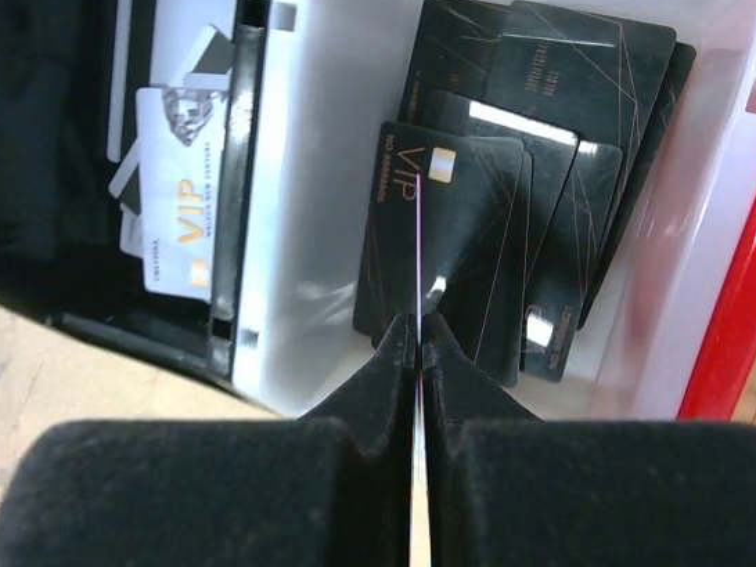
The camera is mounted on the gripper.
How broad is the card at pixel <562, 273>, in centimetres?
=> ~1.9 cm
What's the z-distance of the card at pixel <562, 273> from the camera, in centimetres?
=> ~18.7 cm
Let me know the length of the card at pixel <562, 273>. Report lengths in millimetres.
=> ~83 mm
